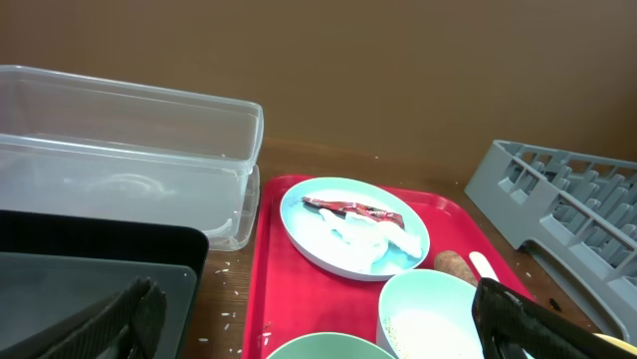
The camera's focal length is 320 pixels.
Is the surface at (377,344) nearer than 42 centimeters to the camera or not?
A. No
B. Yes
B.
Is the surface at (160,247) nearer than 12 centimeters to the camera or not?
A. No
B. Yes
A.
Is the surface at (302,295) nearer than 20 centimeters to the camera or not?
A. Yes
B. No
B.
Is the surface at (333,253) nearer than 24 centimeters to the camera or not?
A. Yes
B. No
B.
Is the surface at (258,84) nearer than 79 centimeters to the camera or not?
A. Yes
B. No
A.
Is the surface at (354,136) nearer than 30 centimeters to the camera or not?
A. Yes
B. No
B.
